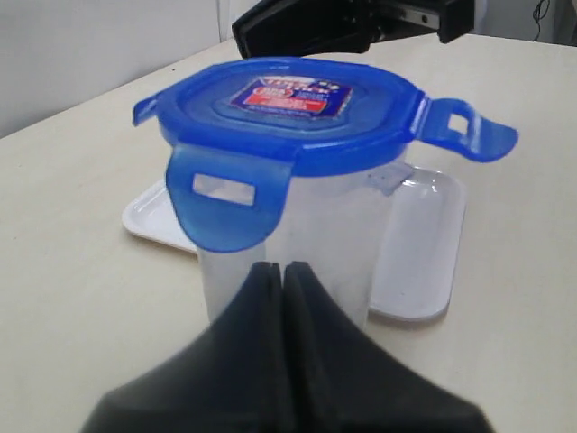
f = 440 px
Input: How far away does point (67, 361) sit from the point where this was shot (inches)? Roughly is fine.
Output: Approximately 11 inches.
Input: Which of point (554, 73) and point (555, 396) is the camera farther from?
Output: Point (554, 73) is farther.
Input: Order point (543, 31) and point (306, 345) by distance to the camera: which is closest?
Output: Point (306, 345), by the look of it.
